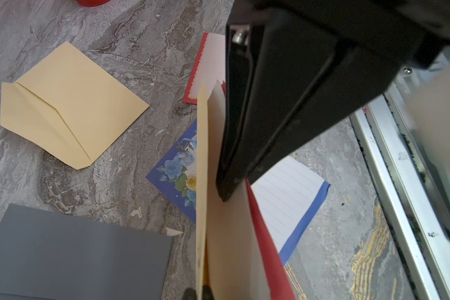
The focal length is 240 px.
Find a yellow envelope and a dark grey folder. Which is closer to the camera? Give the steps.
Yellow envelope: at (67, 107), depth ~ 34.6 cm
Dark grey folder: at (62, 298), depth ~ 24.7 cm
Comparison: 24.7 < 34.6
Answer: dark grey folder
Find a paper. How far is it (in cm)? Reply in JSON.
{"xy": [290, 190], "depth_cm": 25.9}
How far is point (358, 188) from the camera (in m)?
0.251
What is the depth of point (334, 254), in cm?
23.1
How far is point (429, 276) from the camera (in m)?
0.216
